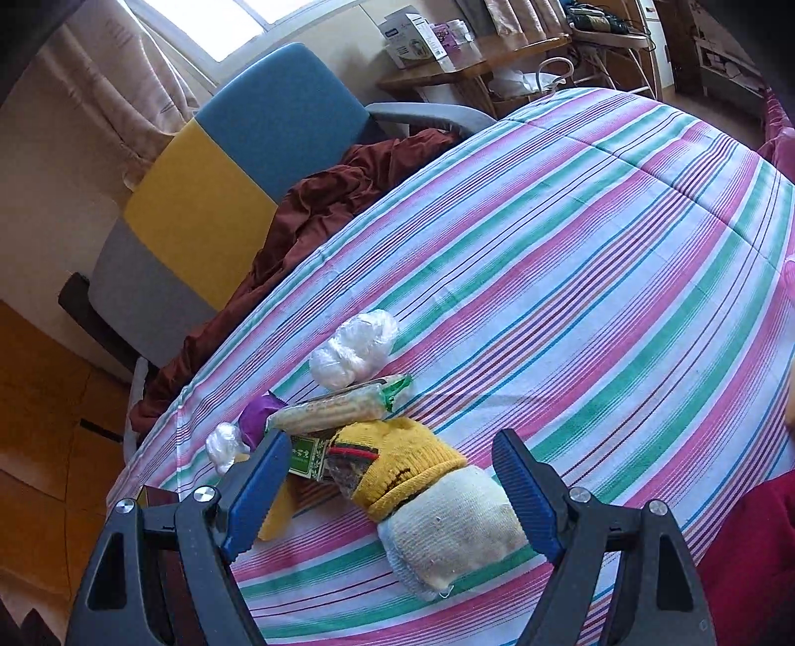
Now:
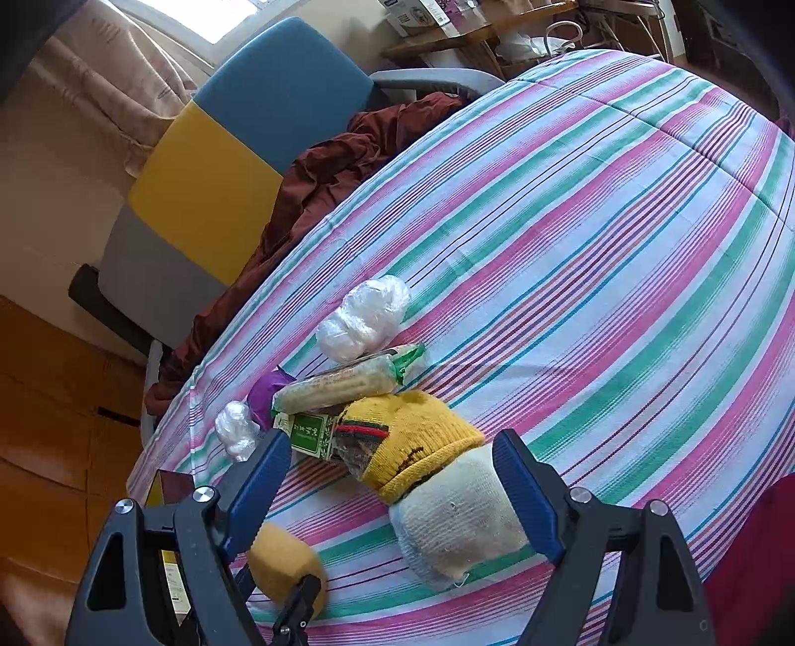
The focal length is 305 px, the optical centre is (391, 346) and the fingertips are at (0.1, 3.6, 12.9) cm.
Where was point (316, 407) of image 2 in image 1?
[308, 431]
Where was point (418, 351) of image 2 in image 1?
[405, 381]
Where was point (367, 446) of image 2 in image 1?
[358, 467]
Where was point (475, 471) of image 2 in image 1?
[459, 489]
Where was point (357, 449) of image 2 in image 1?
[349, 470]
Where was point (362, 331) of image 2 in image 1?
[353, 361]
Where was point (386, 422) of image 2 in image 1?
[376, 445]
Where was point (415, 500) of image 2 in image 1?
[402, 516]
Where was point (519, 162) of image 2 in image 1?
[505, 203]
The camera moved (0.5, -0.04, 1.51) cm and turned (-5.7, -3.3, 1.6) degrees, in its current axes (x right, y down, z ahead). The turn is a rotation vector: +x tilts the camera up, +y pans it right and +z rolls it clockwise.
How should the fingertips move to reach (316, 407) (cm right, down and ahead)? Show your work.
Match in image 1: (308, 431)
Lens distortion: too large to triangulate
Estimated depth ≈ 19.4 cm
Right of the camera ≈ -4.9 cm
Down from the camera ≈ 4.0 cm
From the fingertips = (right, down, depth) − fingertips = (-4.9, 4.0, 19.4) − (0.1, 3.6, 12.9) = (-5.0, 0.4, 6.5) cm
Between the fingers? no
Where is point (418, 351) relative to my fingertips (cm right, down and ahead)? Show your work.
Match in image 1: (405, 381)
Lens distortion: small
With the camera's turn undone = (405, 381) rotated by (5.7, 3.3, -1.6) degrees = (423, 350)
Shift in x = 423 − 418 = 5 px, too small to triangulate
Estimated depth ≈ 19.9 cm
Right of the camera = (x − centre x) × depth / focal length = (418 − 391) × 19.9 / 305 = 1.8 cm
Down from the camera = (y − centre y) × depth / focal length = (351 − 346) × 19.9 / 305 = 0.3 cm
From the fingertips = (right, down, depth) − fingertips = (1.8, 0.3, 19.9) − (0.1, 3.6, 12.9) = (1.7, -3.3, 7.0) cm
Between the fingers? no
